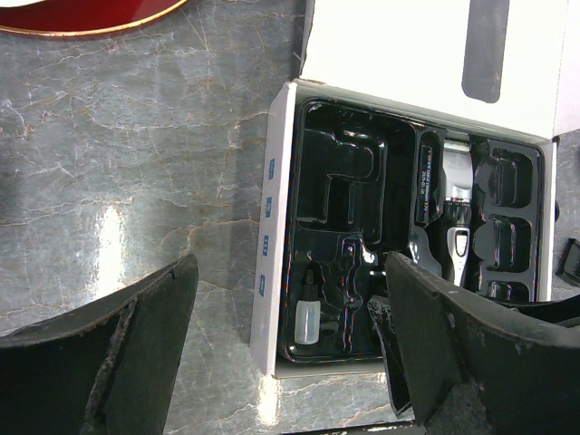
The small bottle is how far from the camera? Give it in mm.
257
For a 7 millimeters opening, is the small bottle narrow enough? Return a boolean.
False
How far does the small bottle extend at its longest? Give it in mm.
54
